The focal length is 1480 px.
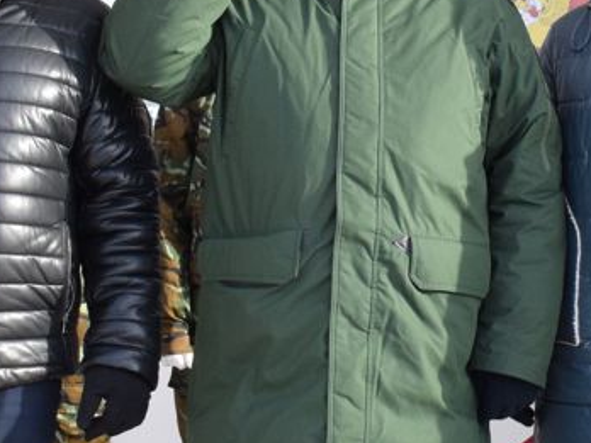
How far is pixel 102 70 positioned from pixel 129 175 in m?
0.18

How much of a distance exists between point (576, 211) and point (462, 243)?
287mm

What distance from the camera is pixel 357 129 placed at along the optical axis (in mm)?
2354

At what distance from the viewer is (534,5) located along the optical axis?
472cm

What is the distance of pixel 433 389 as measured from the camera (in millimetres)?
2355

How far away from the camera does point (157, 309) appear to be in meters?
2.50

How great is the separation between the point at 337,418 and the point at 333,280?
0.69 feet

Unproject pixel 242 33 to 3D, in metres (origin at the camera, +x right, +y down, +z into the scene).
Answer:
(-0.09, -0.31, 2.45)

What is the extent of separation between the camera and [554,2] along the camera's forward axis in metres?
4.73

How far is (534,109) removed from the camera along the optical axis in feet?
8.16

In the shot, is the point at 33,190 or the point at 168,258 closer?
the point at 33,190

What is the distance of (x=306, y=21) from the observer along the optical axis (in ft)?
7.97

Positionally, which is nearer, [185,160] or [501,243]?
[501,243]

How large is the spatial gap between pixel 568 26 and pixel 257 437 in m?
0.98

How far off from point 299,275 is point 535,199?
0.43 meters

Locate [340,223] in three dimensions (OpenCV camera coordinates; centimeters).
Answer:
(7, 0, 232)

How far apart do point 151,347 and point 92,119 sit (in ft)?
1.25

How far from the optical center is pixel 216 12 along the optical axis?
93.2 inches

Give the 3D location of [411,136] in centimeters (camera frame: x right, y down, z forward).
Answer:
(19, -14, 237)

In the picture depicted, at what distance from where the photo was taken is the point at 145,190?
2.51m

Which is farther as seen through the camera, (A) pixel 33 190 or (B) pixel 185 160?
(B) pixel 185 160
